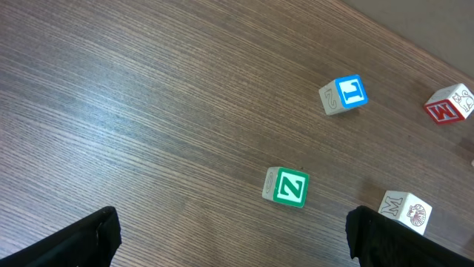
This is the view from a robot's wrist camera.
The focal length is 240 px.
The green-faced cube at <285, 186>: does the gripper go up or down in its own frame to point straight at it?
down
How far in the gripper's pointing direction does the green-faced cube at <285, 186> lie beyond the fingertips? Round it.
0.10 metres
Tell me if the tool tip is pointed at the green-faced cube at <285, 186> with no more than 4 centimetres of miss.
nope
